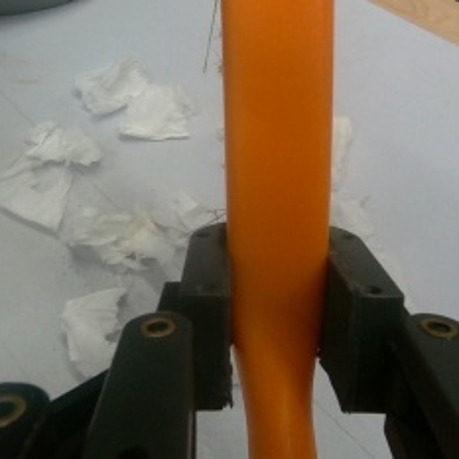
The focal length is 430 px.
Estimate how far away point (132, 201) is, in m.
0.26
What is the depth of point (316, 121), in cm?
8.2
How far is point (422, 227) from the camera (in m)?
0.25
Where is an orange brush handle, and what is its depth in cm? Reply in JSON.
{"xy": [276, 32], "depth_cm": 7.8}
